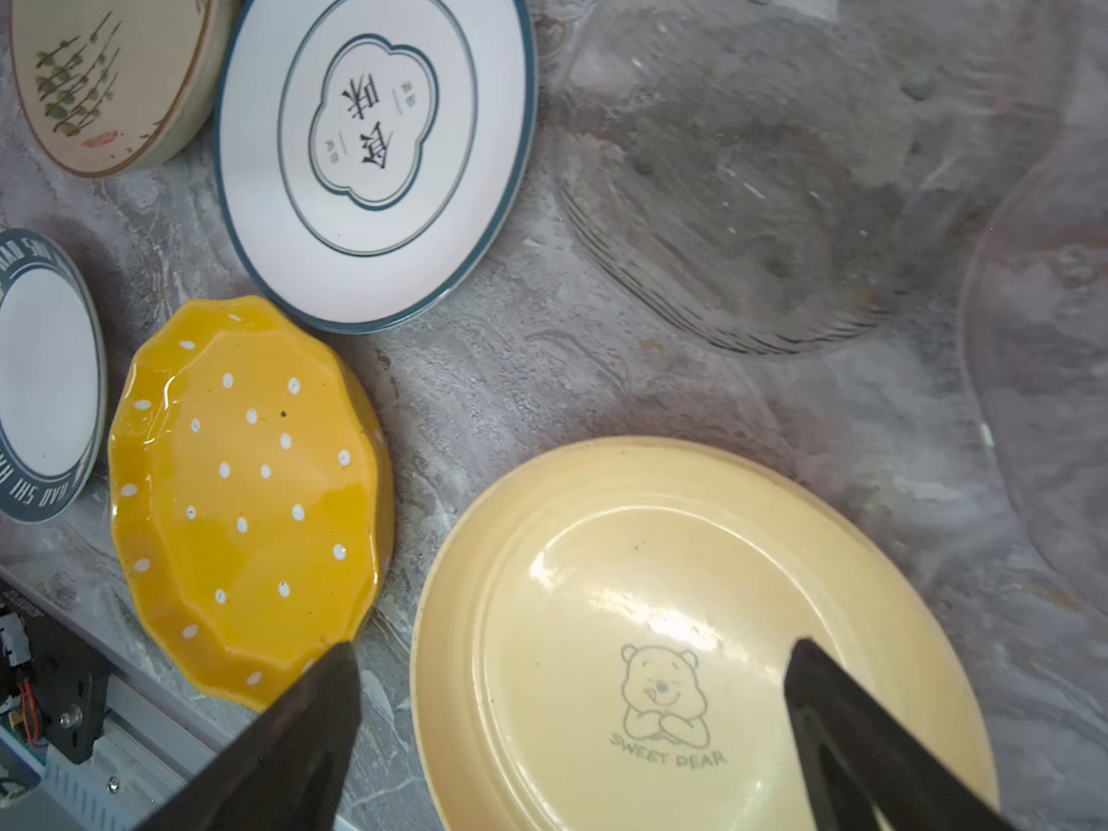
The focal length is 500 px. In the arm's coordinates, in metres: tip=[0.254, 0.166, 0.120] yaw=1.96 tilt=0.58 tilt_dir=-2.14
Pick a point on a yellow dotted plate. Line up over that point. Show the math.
Yellow dotted plate: at (249, 458)
Spot straight below the gripper: (661, 520)
Gap right in the picture ≈ -0.221 m
Gap up in the picture ≈ 0.014 m
Picture right, in the arm's axes = (cos(yaw), sin(yaw)) = (cos(1.96), sin(1.96)) = (-0.379, 0.925)
Picture up, in the arm's axes = (-sin(yaw), cos(yaw)) = (-0.925, -0.379)
Move = gap right × picture right + gap up × picture up = -0.221 × (-0.379, 0.925) + 0.014 × (-0.925, -0.379) = (0.071, -0.210) m
Target = tip + move = (0.254, 0.166) + (0.071, -0.210) = (0.325, -0.044) m
Distance to move = √(0.071² + (-0.210)²) = 0.222 m
Lined up before the move (within 0.02 m)? 0.222 ≥ 0.02, so no
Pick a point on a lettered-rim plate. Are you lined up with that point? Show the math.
Lettered-rim plate: at (29, 497)
Spot straight below the gripper: (661, 520)
Gap right in the picture ≈ -0.430 m
Gap up in the picture ≈ -0.020 m (as if seen from straight overhead; perspective puts the point's pixel above the landing spot)
Picture right, in the arm's axes = (cos(yaw), sin(yaw)) = (cos(1.96), sin(1.96)) = (-0.379, 0.925)
Picture up, in the arm's axes = (-sin(yaw), cos(yaw)) = (-0.925, -0.379)
Move = gap right × picture right + gap up × picture up = -0.430 × (-0.379, 0.925) + (-0.020) × (-0.925, -0.379) = (0.181, -0.390) m
Target = tip + move = (0.254, 0.166) + (0.181, -0.390) = (0.435, -0.224) m
Distance to move = √(0.181² + (-0.390)²) = 0.430 m
Lined up (within 0.02 m)? 0.430 ≥ 0.02, so no
